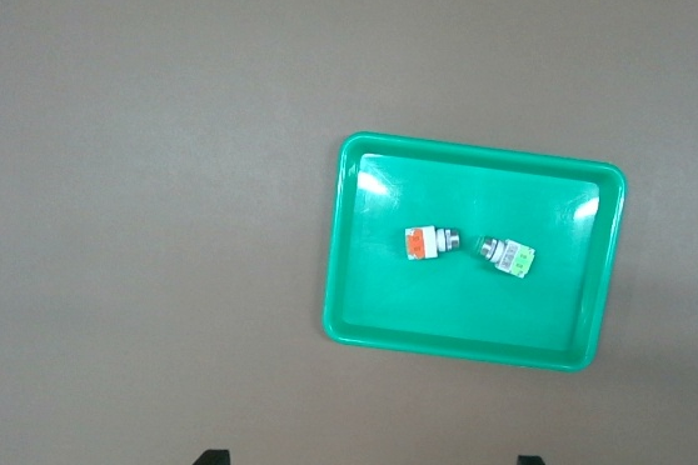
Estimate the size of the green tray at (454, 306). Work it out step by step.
True size ~ 33.8 cm
Opposite edges: (332, 235), (610, 270)
Size in the image = sqrt((610 - 332)**2 + (270 - 235)**2) = 280 px
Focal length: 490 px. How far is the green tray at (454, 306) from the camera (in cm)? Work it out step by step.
Depth = focal length * true size / size in the image = 490 * 33.8 / 280 = 59.1 cm
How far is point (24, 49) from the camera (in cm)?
56.9
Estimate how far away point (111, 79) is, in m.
0.57
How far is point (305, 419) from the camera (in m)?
0.64
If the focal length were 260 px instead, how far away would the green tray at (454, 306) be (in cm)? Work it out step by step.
Depth = focal length * true size / size in the image = 260 * 33.8 / 280 = 31.4 cm
